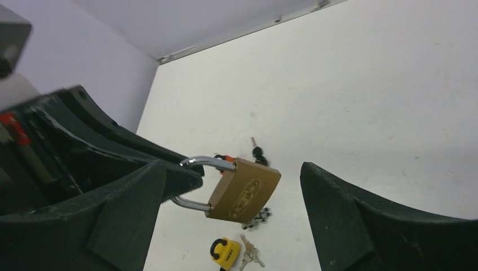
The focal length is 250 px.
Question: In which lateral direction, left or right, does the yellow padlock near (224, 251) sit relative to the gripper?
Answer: Should be left.

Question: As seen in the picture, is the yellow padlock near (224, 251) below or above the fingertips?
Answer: In the picture, the yellow padlock near (224, 251) is below the fingertips.

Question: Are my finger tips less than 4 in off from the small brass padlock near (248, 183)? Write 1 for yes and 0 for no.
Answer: 1

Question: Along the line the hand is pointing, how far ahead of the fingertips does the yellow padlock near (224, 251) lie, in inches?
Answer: Estimated 1.5 in.

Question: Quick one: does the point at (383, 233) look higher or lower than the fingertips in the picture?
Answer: In the picture, the point at (383, 233) appears lower than the fingertips.

